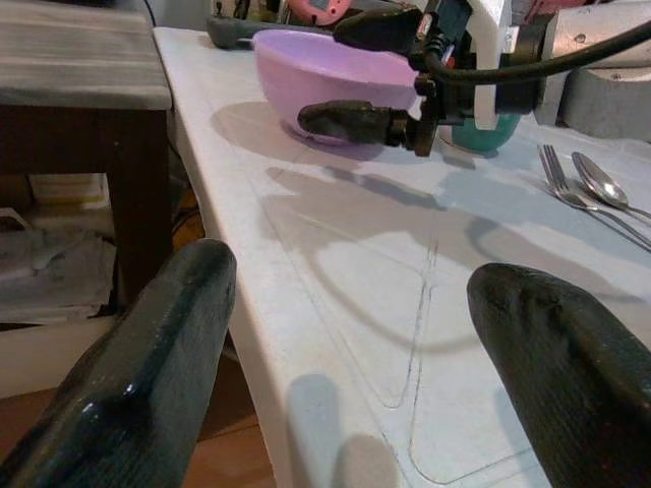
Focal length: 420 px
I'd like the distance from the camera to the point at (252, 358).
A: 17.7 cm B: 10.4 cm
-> A
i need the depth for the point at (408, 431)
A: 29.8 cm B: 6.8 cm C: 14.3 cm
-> C
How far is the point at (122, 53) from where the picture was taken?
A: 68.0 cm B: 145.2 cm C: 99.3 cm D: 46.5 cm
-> D
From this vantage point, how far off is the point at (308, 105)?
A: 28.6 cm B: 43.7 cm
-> A
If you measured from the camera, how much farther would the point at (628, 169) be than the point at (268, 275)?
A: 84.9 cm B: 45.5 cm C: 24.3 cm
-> C
